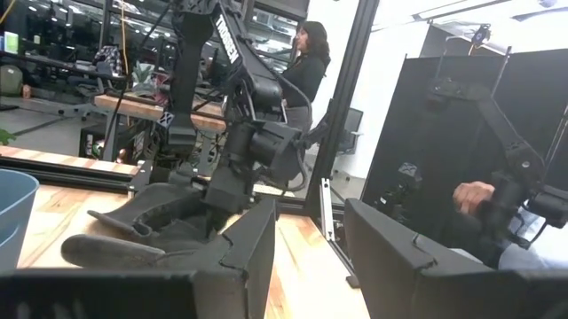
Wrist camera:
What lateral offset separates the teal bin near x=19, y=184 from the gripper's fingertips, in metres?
0.316 metres to the left
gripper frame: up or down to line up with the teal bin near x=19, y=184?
down
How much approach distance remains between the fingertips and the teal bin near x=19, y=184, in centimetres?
20.0 centimetres
